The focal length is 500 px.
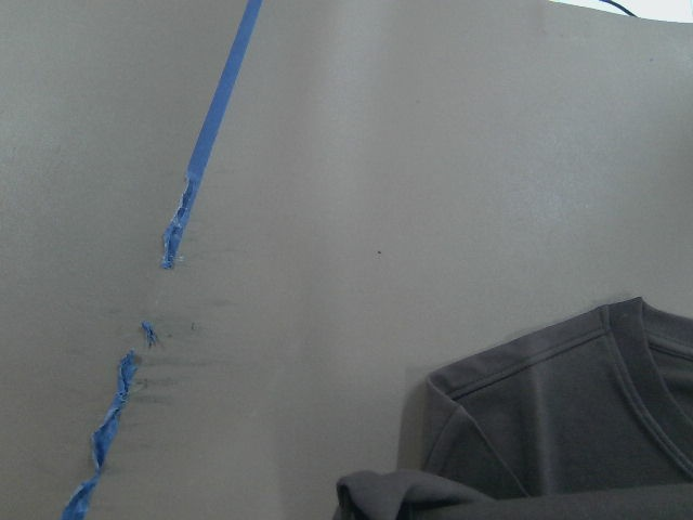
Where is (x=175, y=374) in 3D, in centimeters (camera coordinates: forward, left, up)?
(24.4, 8.3, -5.4)

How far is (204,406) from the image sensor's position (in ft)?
0.783

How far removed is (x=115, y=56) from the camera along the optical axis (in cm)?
32.1

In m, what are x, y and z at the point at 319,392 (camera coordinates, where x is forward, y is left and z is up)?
(0.245, 0.013, -0.063)

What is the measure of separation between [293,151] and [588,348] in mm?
197

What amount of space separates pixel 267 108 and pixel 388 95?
0.077 meters

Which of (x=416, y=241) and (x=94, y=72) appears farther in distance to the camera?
(x=94, y=72)

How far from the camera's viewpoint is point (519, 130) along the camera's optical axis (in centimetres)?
31.8

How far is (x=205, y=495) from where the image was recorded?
0.223 meters

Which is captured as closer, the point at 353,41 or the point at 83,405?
the point at 83,405

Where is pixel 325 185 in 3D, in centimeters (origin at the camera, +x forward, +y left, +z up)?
(29.2, 1.3, 4.5)

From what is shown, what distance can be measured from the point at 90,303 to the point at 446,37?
28.0 cm

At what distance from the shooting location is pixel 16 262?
0.262 metres

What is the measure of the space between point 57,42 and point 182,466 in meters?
0.276

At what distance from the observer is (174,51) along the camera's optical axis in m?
0.325

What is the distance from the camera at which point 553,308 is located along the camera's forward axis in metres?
0.271

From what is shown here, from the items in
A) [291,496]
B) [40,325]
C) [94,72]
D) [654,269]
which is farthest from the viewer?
[94,72]

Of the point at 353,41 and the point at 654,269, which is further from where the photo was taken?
the point at 353,41

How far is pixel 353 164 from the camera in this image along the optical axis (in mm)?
300

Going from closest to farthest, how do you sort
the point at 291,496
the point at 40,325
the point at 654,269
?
1. the point at 291,496
2. the point at 40,325
3. the point at 654,269

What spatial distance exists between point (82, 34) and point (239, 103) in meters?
0.118

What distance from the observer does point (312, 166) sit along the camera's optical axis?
0.297 m

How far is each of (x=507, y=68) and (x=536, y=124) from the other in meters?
0.047
